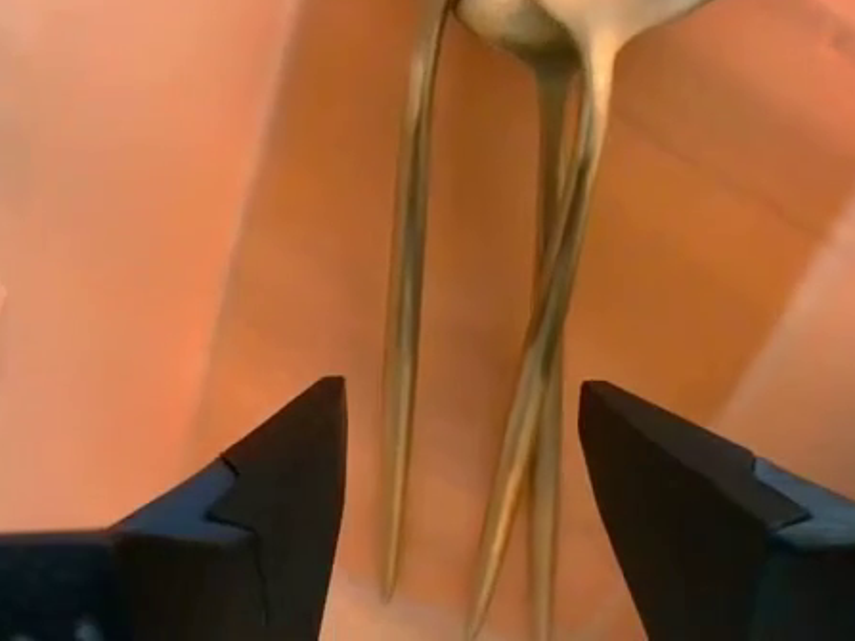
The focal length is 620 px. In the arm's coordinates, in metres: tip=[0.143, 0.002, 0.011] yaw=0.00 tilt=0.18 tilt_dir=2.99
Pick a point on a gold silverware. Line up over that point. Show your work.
Gold silverware: pixel (561, 240)
Where the gripper would land: (490, 347)
Offset right in the image ≈ 0.013 m
Offset up in the image ≈ 0.024 m
Image right, in the arm's axes = (cos(yaw), sin(yaw)) = (cos(0.00), sin(0.00)) = (1.000, 0.000)
Image up, in the arm's axes = (-sin(yaw), cos(yaw)) = (0.000, 1.000)
Move = offset right * image right + offset up * image up = 0.013 * (1.000, 0.000) + 0.024 * (0.000, 1.000) = (0.013, 0.024) m
Target = tip + move = (0.143, 0.002) + (0.013, 0.024) = (0.156, 0.026) m
Distance to move = sqrt(0.013^2 + 0.024^2) = 0.027 m
Already lined up (within 0.02 m)? 0.027 >= 0.02, so no
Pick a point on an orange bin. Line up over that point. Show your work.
Orange bin: pixel (104, 201)
Where the gripper would land: (490, 347)
Offset right in the image ≈ -0.083 m
Offset up in the image ≈ 0.029 m
Image right, in the arm's axes = (cos(yaw), sin(yaw)) = (cos(0.00), sin(0.00)) = (1.000, 0.000)
Image up, in the arm's axes = (-sin(yaw), cos(yaw)) = (0.000, 1.000)
Move = offset right * image right + offset up * image up = -0.083 * (1.000, 0.000) + 0.029 * (0.000, 1.000) = (-0.083, 0.029) m
Target = tip + move = (0.143, 0.002) + (-0.083, 0.029) = (0.060, 0.031) m
Distance to move = sqrt((-0.083)^2 + 0.029^2) = 0.088 m
Already lined up (within 0.02 m)? 0.088 >= 0.02, so no
